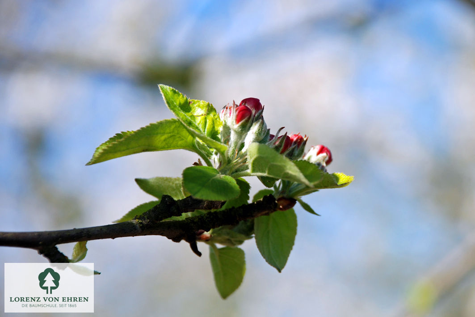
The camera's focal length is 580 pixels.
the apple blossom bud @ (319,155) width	0.010 meters
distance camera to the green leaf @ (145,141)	0.190 meters
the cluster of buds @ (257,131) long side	0.042 meters
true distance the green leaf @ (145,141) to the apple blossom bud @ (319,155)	0.066 meters
